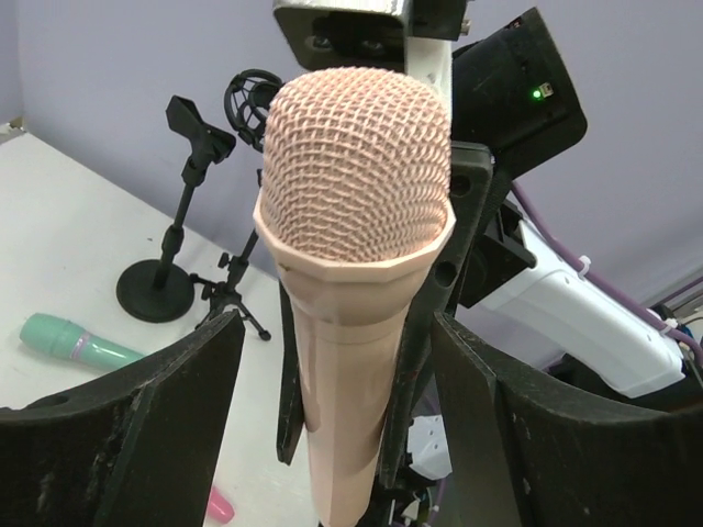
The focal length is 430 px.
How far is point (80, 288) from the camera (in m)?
0.61
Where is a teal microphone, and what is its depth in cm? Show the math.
Position in the image: (49, 335)
Endpoints: (76, 360), (86, 331)
Size in the image = sqrt((86 - 76)**2 + (360 - 331)**2) = 31 px
Real size ~ 3.7 cm
Depth = focal length * real size / size in the image = 430 * 3.7 / 31 = 51.3 cm
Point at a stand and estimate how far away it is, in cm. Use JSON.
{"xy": [155, 290], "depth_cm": 64.5}
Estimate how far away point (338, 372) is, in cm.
12.6
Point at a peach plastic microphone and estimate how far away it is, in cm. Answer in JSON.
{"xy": [355, 214], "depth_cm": 9.0}
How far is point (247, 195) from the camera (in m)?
0.74
